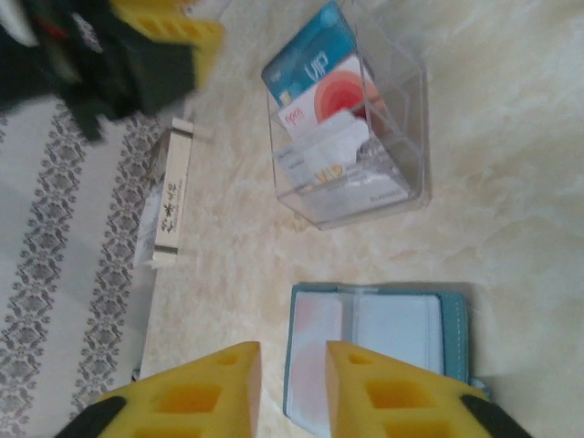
From where this photo was taken, how far away is pixel (353, 249)? (in centimeters) Reply in plain English.
Pixel (353, 249) sits 26.1 centimeters from the camera.
How much farther away does pixel (94, 263) sit than pixel (217, 368)? (in centimeters) Reply in plain English.
Along the optical axis, pixel (94, 263) is offset behind pixel (217, 368) by 65.3 centimeters.
what is distance of pixel (326, 328) to the camera
(in centimeters) Reply in plain English.
The distance from the camera to pixel (326, 328) comes out to 25.5 centimeters.
Quick one: depth of pixel (298, 366)? (in centimeters) Reply in plain English.
Seen from the camera, pixel (298, 366) lies at a depth of 27.6 centimeters.
